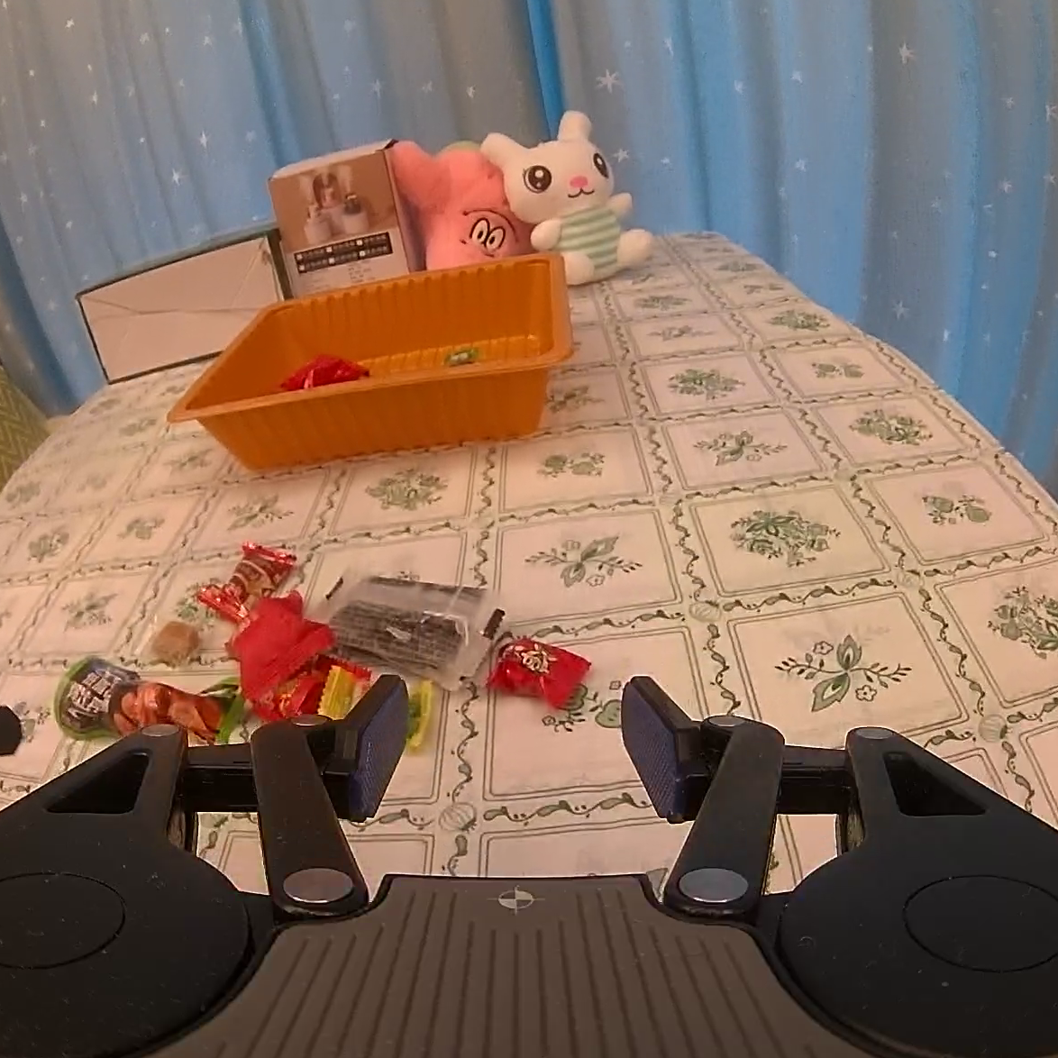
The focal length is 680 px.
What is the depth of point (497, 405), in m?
0.412
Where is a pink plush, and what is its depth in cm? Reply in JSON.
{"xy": [453, 188], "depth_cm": 65.8}
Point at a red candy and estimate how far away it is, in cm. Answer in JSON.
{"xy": [549, 672], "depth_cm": 25.7}
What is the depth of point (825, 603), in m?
0.275
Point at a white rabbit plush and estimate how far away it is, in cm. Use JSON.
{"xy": [559, 185], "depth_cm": 61.2}
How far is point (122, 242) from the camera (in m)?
1.064
